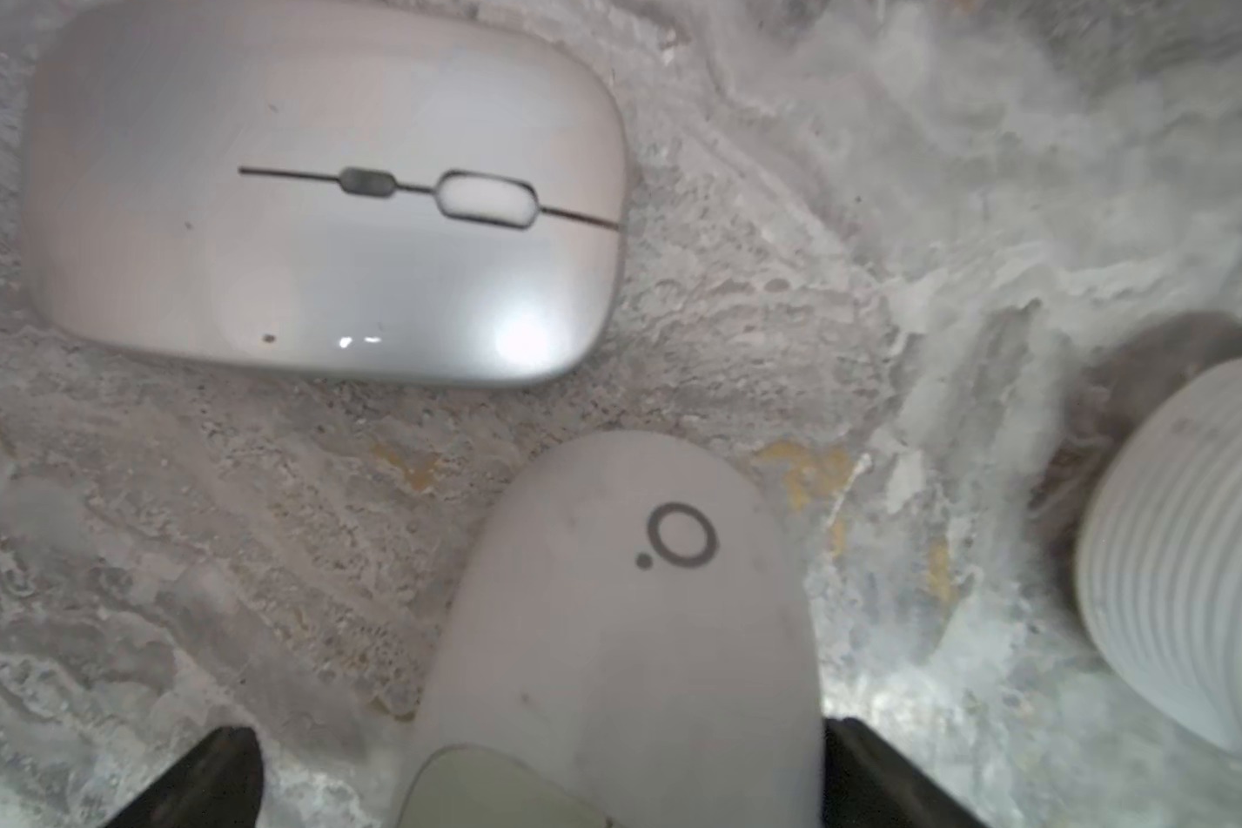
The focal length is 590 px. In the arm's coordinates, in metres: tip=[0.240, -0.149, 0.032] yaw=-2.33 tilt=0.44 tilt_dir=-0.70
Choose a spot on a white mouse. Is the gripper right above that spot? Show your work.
White mouse: pixel (326, 186)
Going straight down, the gripper lands at: (537, 739)
Error right in the picture ≈ -0.033 m
Error up in the picture ≈ 0.083 m
Picture right, in the arm's axes = (cos(yaw), sin(yaw)) = (cos(-2.33), sin(-2.33)) = (-0.688, -0.725)
Picture up, in the arm's axes = (-sin(yaw), cos(yaw)) = (0.725, -0.688)
Move = error right × picture right + error up × picture up = -0.033 × (-0.688, -0.725) + 0.083 × (0.725, -0.688) = (0.083, -0.033) m
Goal = tip + move = (0.240, -0.149) + (0.083, -0.033) = (0.323, -0.182) m
Length of the move = √(0.083² + (-0.033)²) = 0.089 m
Lined up (within 0.02 m)? 0.089 ≥ 0.02, so no
